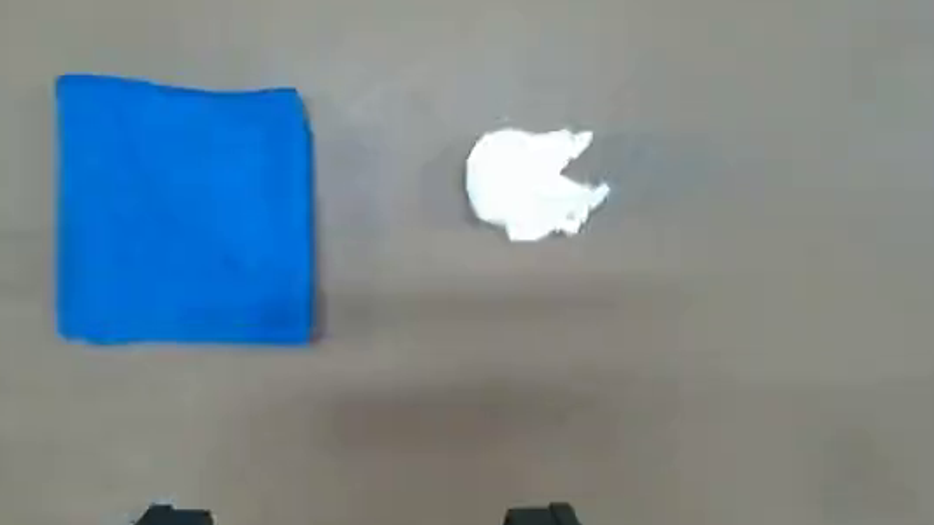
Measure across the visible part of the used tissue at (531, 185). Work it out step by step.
Real size ~ 10.6 cm
Endpoints: (466, 185), (606, 185)
Size in the image = 606 - 466 = 140 px
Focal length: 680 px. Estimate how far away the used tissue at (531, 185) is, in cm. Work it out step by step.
Depth = focal length * real size / size in the image = 680 * 10.6 / 140 = 51.5 cm
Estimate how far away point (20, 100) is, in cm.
49.3
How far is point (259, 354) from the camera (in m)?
0.524
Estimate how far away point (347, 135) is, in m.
0.499
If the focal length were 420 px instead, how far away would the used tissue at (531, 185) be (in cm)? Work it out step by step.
Depth = focal length * real size / size in the image = 420 * 10.6 / 140 = 31.8 cm
